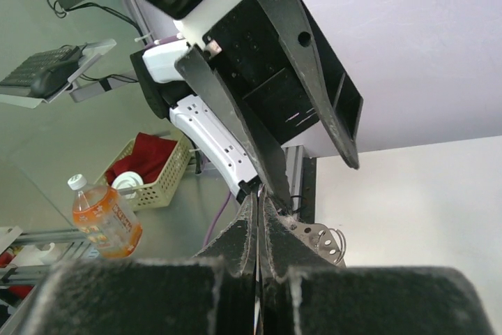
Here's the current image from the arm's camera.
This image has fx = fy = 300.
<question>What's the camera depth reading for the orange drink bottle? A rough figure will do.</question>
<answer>around 0.60 meters</answer>
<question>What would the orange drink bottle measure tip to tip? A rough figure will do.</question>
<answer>around 0.20 meters</answer>
